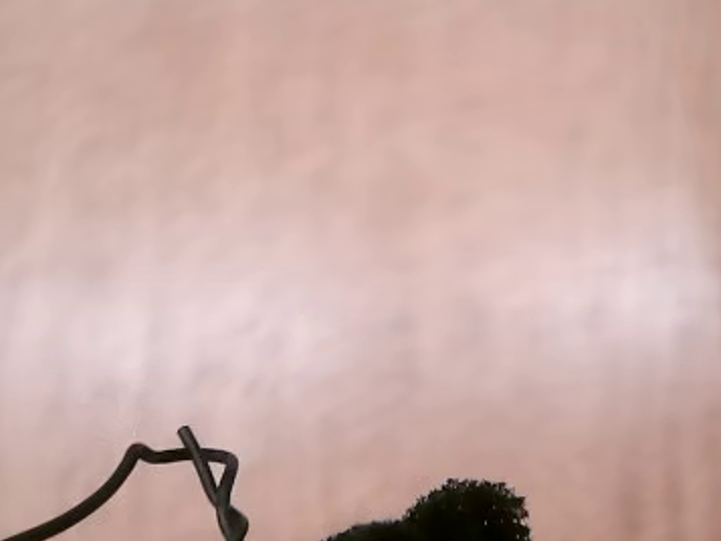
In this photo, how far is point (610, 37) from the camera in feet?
0.395

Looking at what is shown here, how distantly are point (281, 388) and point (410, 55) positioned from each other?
0.064 metres

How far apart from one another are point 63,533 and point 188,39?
3.57 inches

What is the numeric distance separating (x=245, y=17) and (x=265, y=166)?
0.098 feet

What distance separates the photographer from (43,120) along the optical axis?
134mm

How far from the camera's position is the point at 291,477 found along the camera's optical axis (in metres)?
0.109

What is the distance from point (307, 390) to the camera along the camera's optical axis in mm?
113

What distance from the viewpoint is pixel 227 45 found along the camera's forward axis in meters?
0.130

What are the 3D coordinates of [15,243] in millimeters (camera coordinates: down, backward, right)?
(-5, -128, -64)

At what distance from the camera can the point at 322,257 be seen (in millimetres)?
119

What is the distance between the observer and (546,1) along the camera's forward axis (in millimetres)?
124

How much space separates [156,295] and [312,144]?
39 millimetres

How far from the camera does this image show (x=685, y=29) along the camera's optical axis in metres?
0.119

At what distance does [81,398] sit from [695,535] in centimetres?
10.0

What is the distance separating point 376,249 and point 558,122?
0.038 m

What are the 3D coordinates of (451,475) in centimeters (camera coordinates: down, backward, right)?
(3.2, -10.5, 1.4)

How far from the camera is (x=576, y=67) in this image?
0.120m

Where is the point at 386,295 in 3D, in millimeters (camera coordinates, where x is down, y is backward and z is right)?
(4, -116, 4)
